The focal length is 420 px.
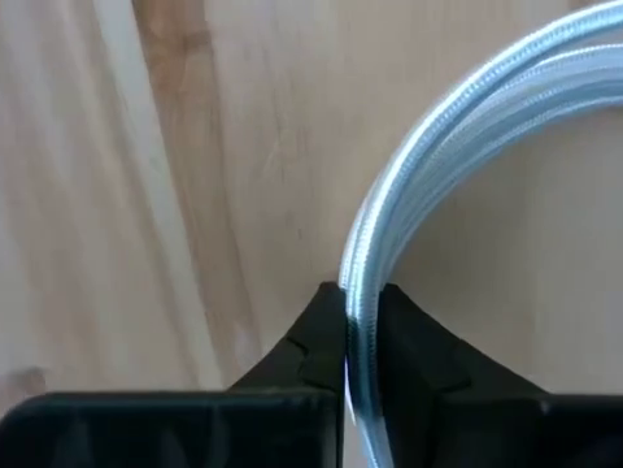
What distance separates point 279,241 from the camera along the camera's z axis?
10.1 centimetres

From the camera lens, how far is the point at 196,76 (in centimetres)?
9.2

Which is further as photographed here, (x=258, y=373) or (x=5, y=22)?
(x=5, y=22)

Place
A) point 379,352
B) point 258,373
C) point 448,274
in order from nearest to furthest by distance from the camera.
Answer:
point 258,373
point 379,352
point 448,274

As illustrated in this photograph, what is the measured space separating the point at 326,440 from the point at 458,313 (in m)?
0.080

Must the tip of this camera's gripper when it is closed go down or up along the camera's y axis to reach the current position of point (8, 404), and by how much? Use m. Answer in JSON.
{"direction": "down", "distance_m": 0.022}

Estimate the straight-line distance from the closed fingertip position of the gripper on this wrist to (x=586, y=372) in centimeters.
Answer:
6.9

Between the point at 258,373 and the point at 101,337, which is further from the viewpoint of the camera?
the point at 101,337

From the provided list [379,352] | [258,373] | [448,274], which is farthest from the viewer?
[448,274]

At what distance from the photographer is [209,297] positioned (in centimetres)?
10.2

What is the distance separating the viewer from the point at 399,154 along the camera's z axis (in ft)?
0.304

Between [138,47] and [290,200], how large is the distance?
4.6 cm

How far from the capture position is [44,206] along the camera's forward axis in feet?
0.310

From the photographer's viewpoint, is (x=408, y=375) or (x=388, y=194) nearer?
(x=408, y=375)

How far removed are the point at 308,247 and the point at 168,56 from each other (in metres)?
0.052

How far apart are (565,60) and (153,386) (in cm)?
12.2

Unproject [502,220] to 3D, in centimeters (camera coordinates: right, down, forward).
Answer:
(4.7, -0.3, 10.3)

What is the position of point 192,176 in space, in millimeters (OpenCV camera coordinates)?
(-27, -13, 96)

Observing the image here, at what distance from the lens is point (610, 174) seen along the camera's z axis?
0.103 m

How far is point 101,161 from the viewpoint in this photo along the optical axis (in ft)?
0.307

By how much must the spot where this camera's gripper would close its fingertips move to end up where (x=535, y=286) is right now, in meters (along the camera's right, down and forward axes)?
(0.047, -0.006, 0.000)

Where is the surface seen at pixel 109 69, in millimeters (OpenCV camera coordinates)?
(-43, -35, 90)

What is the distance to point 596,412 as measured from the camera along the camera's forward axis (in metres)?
0.034

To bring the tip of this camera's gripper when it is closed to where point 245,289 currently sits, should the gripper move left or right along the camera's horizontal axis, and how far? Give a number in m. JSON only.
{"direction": "left", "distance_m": 0.028}

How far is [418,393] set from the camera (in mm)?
64

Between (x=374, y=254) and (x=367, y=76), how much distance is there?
1.58 inches
